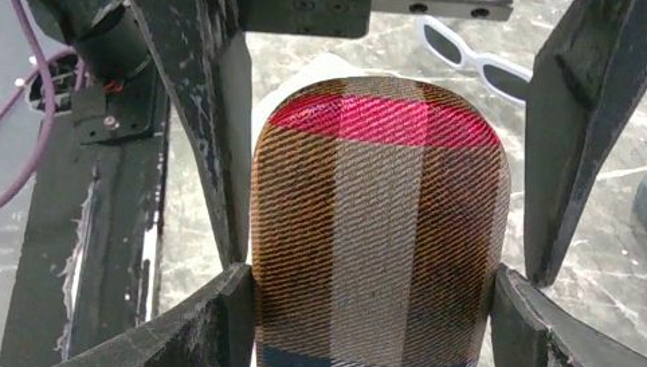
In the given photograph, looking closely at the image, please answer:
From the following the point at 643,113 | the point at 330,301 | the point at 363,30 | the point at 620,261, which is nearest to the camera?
the point at 330,301

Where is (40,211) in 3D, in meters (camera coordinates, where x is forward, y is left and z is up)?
(0.548, 0.246, -0.026)

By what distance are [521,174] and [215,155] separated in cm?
37.2

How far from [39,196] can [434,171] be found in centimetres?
51.6

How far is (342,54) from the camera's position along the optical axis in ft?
1.939

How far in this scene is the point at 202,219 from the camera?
20.23 inches

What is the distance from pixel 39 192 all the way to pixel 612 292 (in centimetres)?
49.7

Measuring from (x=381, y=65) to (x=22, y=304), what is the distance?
373 millimetres

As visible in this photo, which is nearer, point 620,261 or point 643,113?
point 620,261

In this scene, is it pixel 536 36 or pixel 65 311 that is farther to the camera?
pixel 536 36

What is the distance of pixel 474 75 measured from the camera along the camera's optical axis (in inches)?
21.28

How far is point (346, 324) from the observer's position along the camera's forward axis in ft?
0.464

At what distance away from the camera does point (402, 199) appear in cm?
12.5

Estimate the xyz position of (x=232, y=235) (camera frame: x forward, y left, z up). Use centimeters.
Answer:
(16.0, 2.4, -1.4)

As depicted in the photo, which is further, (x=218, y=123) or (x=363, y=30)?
(x=363, y=30)

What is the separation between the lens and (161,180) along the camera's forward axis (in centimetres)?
54.6

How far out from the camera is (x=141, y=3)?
5.14 inches

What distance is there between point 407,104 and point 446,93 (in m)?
0.013

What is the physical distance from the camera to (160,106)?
0.592 meters

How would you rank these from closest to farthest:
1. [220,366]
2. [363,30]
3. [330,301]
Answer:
[220,366] → [330,301] → [363,30]

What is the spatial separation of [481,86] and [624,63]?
1.361 feet

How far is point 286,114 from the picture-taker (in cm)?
12.8

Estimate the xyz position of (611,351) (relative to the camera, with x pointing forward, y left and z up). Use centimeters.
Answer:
(8.3, -4.4, -2.6)
